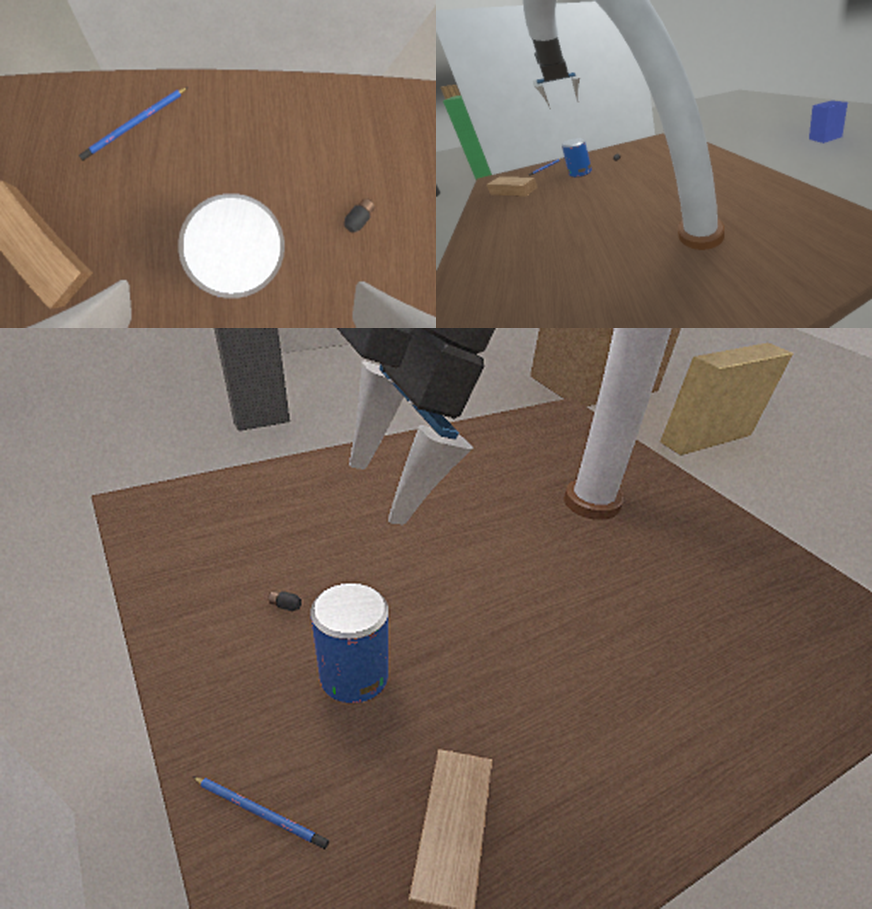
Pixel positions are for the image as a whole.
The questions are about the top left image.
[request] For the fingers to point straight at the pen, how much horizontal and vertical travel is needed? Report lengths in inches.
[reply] Left by 5 in, up by 3 in
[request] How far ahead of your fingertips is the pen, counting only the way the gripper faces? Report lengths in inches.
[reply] Roughly 10 in
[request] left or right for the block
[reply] Left
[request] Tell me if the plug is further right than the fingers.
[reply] Yep
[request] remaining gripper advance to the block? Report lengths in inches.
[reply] Roughly 7 in
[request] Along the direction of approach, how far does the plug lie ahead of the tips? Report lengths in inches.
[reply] Roughly 9 in
